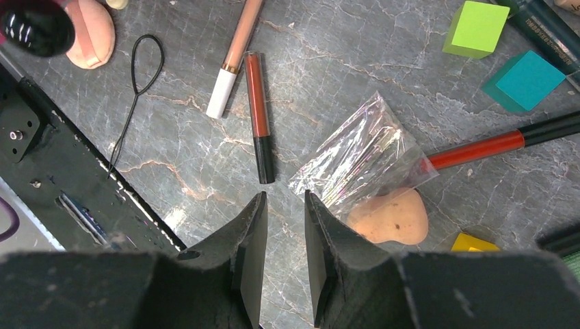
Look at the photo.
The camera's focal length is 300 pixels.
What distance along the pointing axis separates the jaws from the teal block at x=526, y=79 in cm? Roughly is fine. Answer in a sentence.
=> The approach-axis offset between the TCP and the teal block at x=526, y=79 is 6 centimeters.
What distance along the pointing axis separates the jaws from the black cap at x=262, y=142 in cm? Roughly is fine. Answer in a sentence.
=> The forward offset of the black cap at x=262, y=142 from the gripper's fingertips along the approach axis is 8 centimeters.
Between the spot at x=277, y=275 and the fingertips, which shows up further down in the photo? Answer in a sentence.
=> The spot at x=277, y=275 is further down in the photo.
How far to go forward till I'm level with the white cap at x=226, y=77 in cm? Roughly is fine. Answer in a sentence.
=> The approach-axis offset between the TCP and the white cap at x=226, y=77 is 12 centimeters.
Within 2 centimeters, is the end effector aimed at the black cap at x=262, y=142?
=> No
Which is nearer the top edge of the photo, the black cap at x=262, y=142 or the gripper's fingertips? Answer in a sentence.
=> The black cap at x=262, y=142 is closer to the top edge than the gripper's fingertips.
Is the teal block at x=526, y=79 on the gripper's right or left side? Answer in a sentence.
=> In this image, the teal block at x=526, y=79 sits on the gripper's right.
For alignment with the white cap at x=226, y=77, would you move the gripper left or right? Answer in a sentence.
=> To center on the white cap at x=226, y=77, the arm must translate left.
